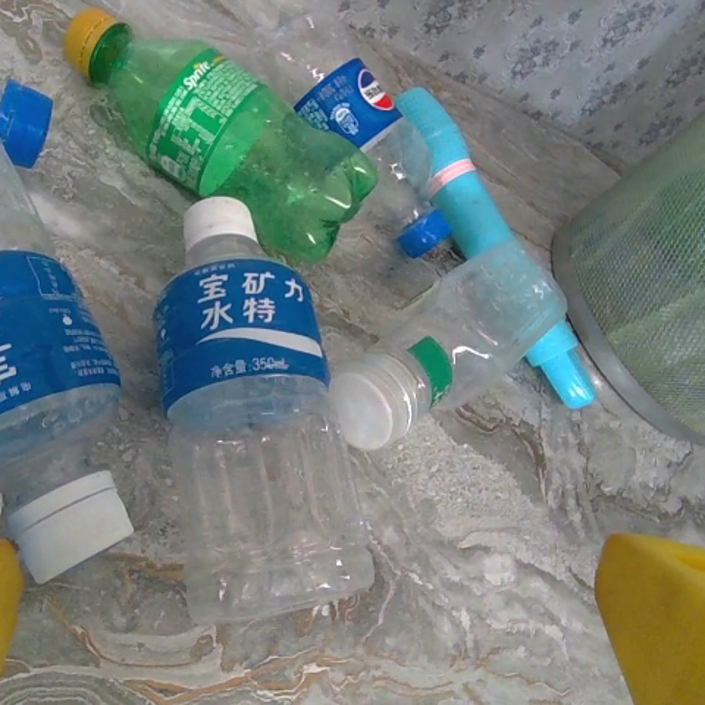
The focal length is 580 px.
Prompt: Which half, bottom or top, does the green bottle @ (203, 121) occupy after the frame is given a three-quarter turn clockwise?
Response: bottom

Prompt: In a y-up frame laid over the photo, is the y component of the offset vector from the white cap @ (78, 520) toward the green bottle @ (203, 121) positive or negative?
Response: positive

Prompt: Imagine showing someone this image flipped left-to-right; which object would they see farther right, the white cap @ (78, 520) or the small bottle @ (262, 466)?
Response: the white cap

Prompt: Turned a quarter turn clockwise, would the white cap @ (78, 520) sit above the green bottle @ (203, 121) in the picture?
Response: yes

